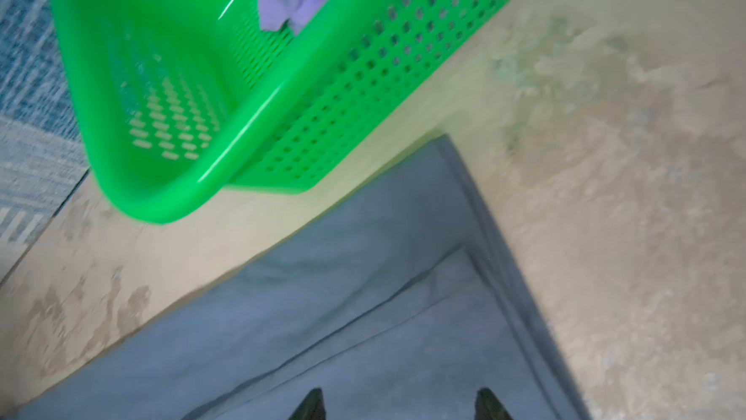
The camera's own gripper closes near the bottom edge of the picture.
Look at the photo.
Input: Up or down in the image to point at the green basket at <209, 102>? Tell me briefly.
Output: Up, in the camera frame.
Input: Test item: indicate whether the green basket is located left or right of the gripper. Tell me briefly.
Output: Pretty sure it's left.
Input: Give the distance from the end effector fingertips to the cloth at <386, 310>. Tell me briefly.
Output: Something like 8.7 cm.
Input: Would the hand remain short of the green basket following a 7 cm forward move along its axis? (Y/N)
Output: Y
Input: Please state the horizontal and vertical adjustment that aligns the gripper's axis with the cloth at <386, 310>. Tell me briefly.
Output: Go 0.7 cm to the left and 2.5 cm down.
